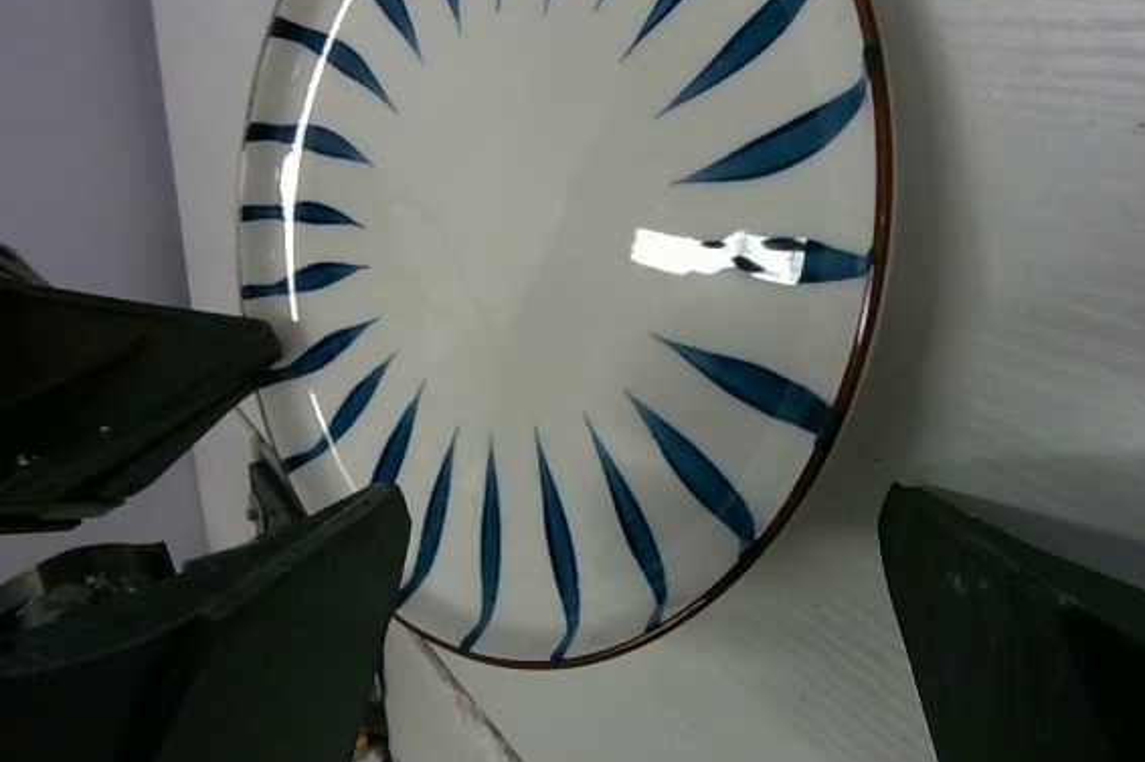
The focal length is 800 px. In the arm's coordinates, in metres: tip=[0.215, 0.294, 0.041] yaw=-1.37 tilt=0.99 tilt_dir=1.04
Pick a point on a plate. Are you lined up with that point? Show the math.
Plate: at (563, 223)
Where the gripper would land, going straight down: (723, 473)
Offset right in the picture ≈ -0.054 m
Offset up in the picture ≈ 0.048 m
Picture right, in the arm's axes = (cos(yaw), sin(yaw)) = (cos(-1.37), sin(-1.37)) = (0.199, -0.980)
Picture up, in the arm's axes = (-sin(yaw), cos(yaw)) = (0.980, 0.199)
Move = offset right · picture right + offset up · picture up = -0.054 · (0.199, -0.980) + 0.048 · (0.980, 0.199) = (0.036, 0.062) m
Goal = tip + move = (0.215, 0.294) + (0.036, 0.062) = (0.251, 0.356) m
Distance to move = √(0.036² + 0.062²) = 0.072 m
Lined up (within 0.02 m)? 0.072 ≥ 0.02, so no
